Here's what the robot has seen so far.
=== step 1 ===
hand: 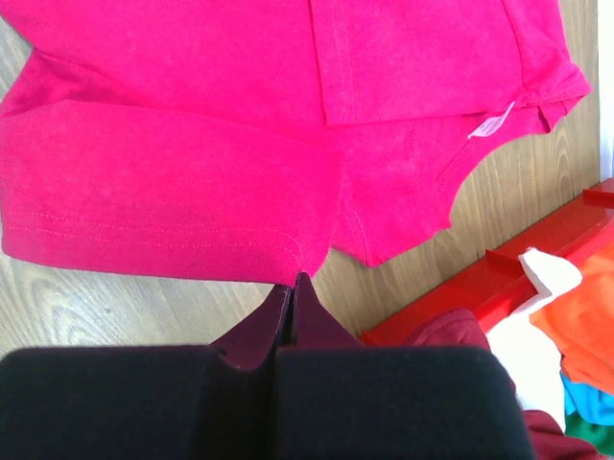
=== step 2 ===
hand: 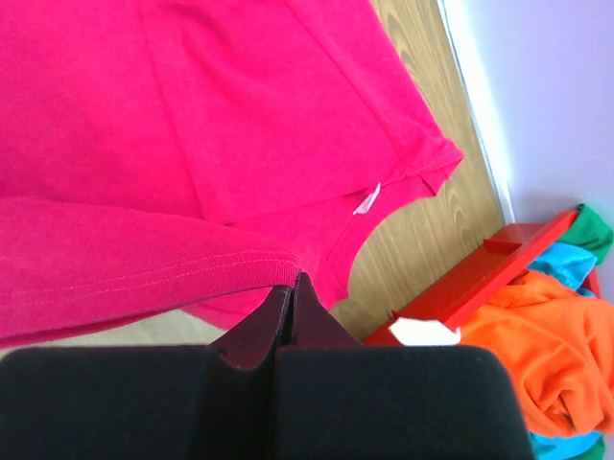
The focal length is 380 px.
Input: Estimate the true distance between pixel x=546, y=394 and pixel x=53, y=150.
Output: 448mm
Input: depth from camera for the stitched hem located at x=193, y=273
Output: 174mm
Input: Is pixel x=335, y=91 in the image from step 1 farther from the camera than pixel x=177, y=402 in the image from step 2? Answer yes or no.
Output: Yes
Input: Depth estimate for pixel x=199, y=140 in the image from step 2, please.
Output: 286mm
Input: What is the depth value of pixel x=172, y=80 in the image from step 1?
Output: 219mm
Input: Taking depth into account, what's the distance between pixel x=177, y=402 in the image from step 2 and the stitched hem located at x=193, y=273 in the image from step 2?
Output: 148mm
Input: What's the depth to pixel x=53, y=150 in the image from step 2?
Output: 249mm
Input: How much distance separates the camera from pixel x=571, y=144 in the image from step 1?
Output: 384mm
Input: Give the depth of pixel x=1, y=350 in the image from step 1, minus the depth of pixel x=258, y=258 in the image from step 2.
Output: 49mm
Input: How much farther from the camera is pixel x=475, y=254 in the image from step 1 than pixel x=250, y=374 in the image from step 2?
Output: 317mm
